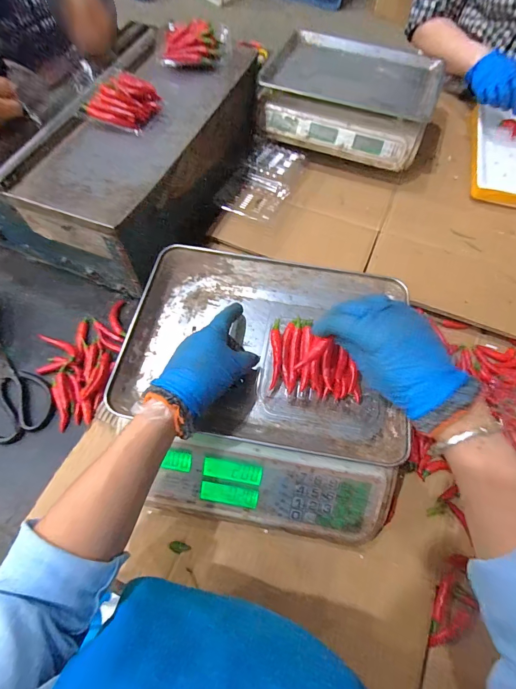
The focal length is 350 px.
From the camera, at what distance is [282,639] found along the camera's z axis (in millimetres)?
288

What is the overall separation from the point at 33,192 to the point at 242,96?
0.41 m

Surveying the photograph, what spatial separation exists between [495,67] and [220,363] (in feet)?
2.71

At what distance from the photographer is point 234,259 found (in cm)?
47.4

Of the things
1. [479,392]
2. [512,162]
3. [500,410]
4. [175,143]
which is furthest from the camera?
[512,162]

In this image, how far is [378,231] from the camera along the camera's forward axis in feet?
2.13

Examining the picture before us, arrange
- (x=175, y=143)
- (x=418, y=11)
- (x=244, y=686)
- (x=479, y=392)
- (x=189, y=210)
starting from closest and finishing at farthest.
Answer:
(x=244, y=686) < (x=479, y=392) < (x=175, y=143) < (x=189, y=210) < (x=418, y=11)

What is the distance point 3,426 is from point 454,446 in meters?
0.55

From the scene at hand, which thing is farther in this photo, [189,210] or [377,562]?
[189,210]

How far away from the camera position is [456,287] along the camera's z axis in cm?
60.1

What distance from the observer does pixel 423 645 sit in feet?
1.27

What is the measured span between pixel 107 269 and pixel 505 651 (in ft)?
1.99

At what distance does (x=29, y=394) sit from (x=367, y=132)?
74.2 centimetres

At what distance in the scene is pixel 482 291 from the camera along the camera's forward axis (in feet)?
1.96

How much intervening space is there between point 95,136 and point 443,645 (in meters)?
0.79

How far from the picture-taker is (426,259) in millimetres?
625

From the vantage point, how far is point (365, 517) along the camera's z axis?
0.40m

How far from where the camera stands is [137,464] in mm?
303

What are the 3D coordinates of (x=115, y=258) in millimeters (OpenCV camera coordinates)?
(-203, -123, 501)

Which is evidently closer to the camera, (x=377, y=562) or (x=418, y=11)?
(x=377, y=562)

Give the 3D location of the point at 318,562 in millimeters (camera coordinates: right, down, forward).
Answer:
(72, 260, 419)

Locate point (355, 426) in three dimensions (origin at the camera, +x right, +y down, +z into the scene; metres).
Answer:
(0.108, 0.090, 0.385)

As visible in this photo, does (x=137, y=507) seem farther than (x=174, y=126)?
No
